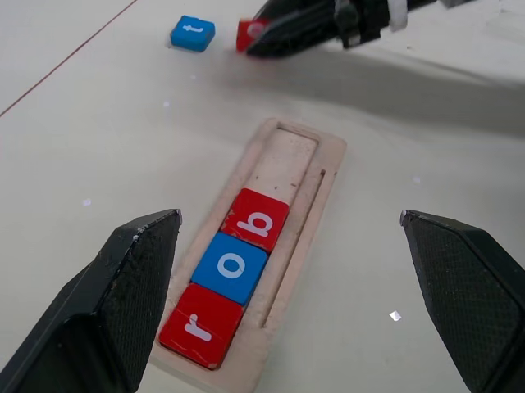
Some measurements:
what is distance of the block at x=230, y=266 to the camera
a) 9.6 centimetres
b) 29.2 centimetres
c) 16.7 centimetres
c) 16.7 centimetres
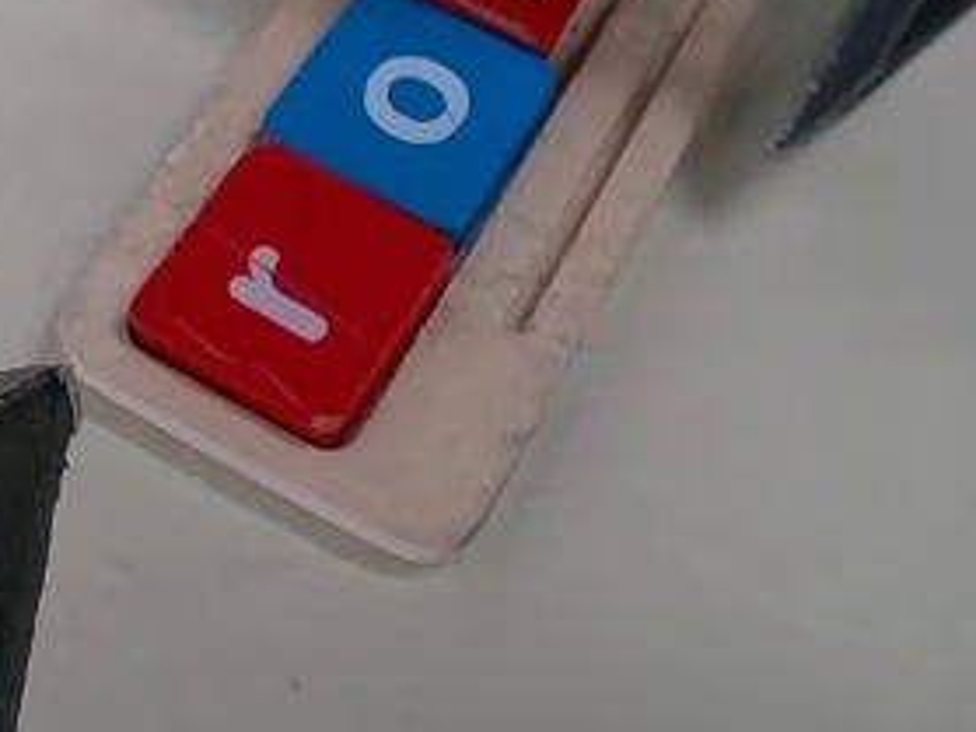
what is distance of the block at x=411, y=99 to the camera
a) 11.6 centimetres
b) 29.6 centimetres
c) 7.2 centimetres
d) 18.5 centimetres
d) 18.5 centimetres
